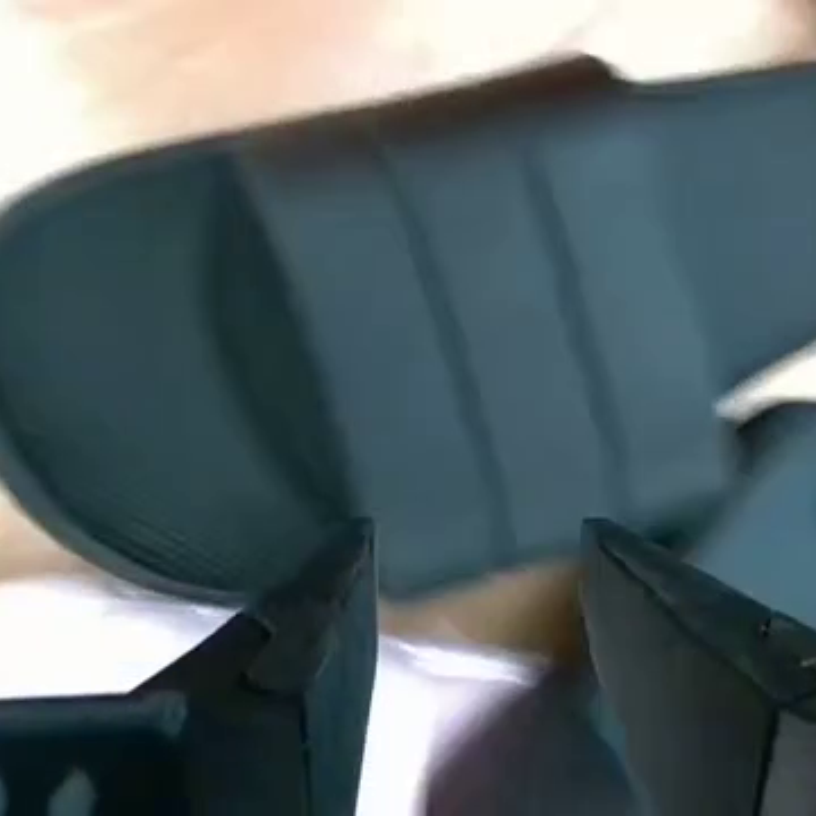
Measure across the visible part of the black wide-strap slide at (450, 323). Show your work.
Real size ≈ 9.4 cm
Endpoints: (405, 100), (501, 569)
Apparent size = √((501 − 405)² + (569 − 100)²) = 479 px
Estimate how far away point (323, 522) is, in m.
0.14
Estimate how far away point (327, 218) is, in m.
0.13
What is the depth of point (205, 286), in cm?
13.9
